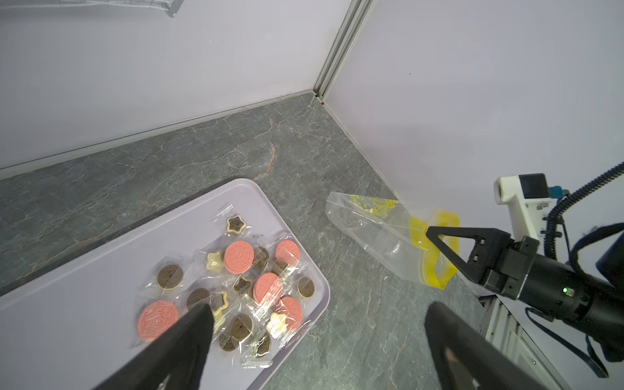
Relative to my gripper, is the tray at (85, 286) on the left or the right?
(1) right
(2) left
(2)
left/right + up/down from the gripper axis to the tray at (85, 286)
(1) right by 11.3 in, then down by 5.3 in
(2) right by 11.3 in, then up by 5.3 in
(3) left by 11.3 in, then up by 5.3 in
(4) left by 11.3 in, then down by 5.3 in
(4)
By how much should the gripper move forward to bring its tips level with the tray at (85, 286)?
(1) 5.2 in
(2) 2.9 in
(1)
